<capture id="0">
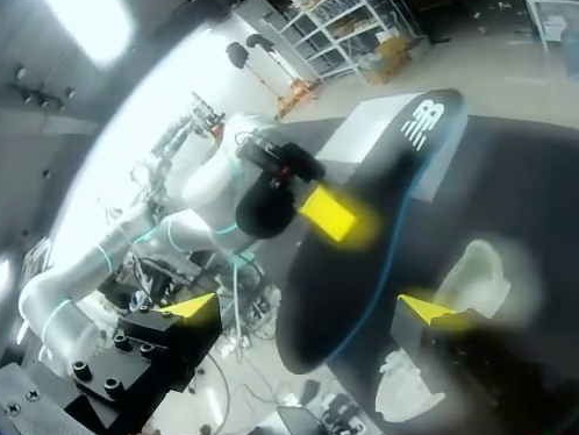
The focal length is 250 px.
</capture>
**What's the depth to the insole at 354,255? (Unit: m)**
Looks like 0.15 m.

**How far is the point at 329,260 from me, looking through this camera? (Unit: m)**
It's roughly 0.17 m from the lens.

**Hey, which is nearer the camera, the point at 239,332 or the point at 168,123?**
The point at 168,123 is closest.

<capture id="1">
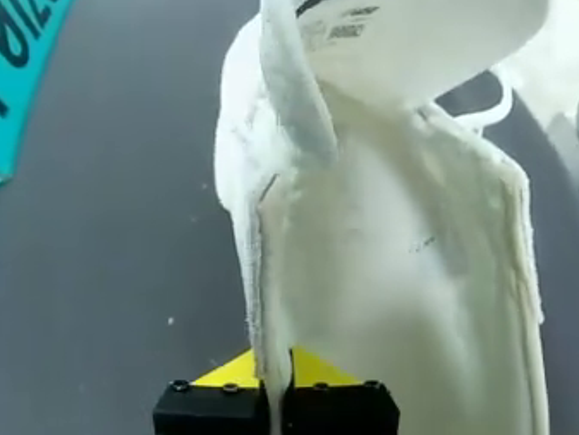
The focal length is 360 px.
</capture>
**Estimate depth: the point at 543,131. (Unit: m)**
Close to 0.20 m.

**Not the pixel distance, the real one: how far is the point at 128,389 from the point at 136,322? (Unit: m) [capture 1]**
Somewhere around 0.04 m.

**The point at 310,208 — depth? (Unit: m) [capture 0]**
I'd estimate 0.18 m.

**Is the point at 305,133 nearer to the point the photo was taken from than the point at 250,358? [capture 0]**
yes

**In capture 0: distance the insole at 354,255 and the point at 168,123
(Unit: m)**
It's about 1.62 m.

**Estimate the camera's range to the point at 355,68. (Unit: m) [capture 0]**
I'd estimate 3.54 m.

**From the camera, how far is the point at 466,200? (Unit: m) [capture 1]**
Estimated at 0.17 m.

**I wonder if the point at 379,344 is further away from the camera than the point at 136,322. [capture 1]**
no

